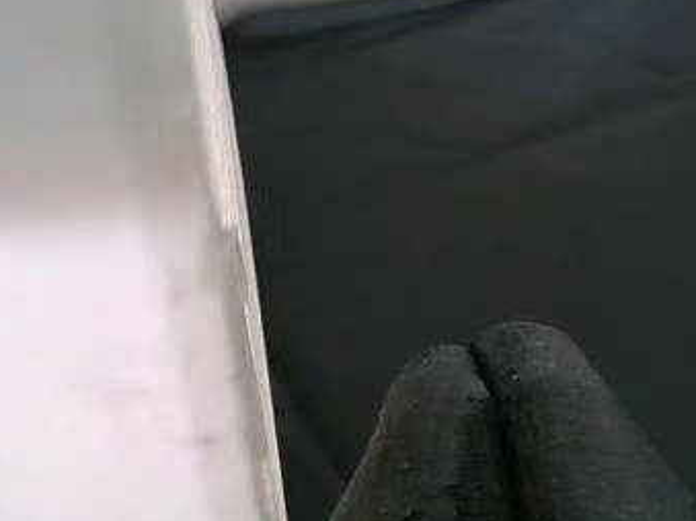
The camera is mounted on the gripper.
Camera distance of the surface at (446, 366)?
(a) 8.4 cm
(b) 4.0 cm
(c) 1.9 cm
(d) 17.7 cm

(a) 8.4 cm

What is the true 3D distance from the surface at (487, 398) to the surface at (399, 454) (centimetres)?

1.1 cm

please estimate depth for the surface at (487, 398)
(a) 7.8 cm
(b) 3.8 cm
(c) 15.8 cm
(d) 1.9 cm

(a) 7.8 cm

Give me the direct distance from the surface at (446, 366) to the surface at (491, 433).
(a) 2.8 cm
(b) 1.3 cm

(b) 1.3 cm

